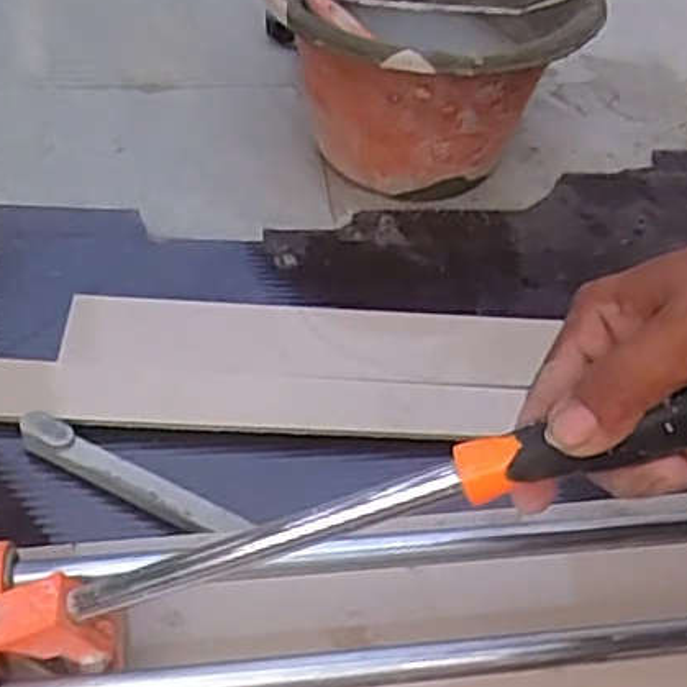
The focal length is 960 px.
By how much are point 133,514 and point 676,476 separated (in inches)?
12.40

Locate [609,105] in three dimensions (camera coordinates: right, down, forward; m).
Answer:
(0.253, -0.227, 0.893)

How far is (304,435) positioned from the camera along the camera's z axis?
578mm

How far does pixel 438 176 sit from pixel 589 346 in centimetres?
41.0

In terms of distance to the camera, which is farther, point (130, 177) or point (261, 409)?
point (130, 177)

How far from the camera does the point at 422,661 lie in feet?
1.366

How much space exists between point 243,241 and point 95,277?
10.8cm

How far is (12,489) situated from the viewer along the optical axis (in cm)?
54.4

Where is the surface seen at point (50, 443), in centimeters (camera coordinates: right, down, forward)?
(-16.6, 5.6, 55.0)

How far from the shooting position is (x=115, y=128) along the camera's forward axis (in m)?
0.797

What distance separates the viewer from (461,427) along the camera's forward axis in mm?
583

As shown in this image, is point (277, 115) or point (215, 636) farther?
point (277, 115)

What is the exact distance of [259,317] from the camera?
24.85 inches

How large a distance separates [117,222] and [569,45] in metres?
0.340

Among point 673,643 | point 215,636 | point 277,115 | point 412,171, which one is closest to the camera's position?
point 673,643

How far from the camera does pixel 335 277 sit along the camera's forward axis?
0.675 m

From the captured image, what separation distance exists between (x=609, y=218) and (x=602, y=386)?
1.504ft

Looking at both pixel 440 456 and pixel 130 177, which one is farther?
pixel 130 177

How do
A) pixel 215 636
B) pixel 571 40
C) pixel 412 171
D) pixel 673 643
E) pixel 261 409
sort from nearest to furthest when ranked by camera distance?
1. pixel 673 643
2. pixel 215 636
3. pixel 261 409
4. pixel 571 40
5. pixel 412 171

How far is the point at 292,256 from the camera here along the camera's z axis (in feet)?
2.242

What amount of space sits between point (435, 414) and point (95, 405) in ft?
0.663

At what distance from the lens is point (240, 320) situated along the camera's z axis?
62.5 cm

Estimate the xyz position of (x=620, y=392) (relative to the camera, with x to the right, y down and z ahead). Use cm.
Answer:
(9.6, 1.7, 32.8)
